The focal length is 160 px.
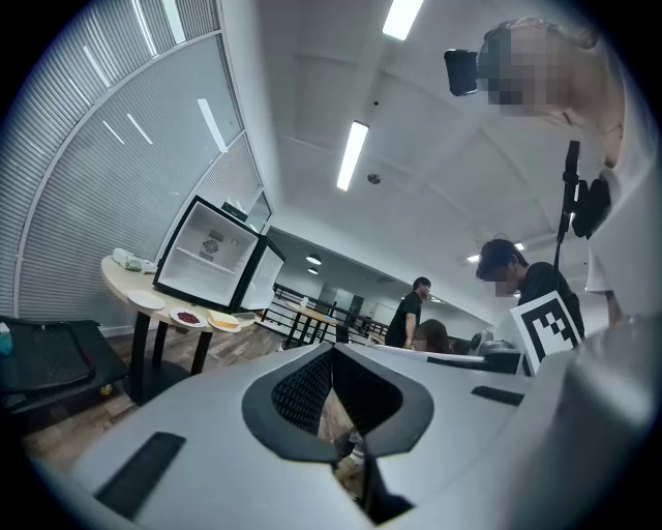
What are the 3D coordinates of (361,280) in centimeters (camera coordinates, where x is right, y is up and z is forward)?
(99.2, -37.0, 493.7)

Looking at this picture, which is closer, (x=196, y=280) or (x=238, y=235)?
(x=196, y=280)

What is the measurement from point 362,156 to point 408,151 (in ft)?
2.705

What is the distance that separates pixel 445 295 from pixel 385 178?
11.034ft

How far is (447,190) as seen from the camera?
2406mm

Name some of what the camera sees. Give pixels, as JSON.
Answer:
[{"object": "fridge", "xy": [210, 258]}]

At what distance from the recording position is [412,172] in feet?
7.970

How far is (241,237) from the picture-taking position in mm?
954

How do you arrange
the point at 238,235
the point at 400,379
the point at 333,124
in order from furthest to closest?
the point at 333,124, the point at 238,235, the point at 400,379

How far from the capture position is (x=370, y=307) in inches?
188.33

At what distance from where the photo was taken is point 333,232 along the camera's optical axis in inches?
143.66

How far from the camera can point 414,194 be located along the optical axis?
9.166 feet

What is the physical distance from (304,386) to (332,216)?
386.6cm

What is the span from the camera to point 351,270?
16.281 feet

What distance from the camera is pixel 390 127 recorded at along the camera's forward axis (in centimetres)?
184.7

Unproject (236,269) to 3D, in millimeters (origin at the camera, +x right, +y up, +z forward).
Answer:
(-565, -7, 861)

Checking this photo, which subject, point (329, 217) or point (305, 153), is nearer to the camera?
point (305, 153)

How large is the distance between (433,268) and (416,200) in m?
1.962
